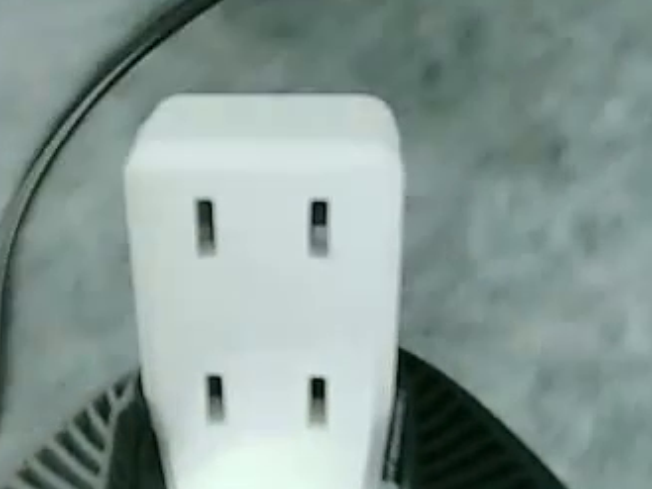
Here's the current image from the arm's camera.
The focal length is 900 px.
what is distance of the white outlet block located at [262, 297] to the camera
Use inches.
4.0 inches
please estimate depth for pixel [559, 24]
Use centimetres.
12.8 centimetres
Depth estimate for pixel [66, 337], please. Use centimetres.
17.2 centimetres
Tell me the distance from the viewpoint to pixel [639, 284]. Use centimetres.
15.7 centimetres
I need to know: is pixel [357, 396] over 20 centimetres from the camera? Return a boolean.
false
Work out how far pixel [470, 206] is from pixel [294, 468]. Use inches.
2.2 inches
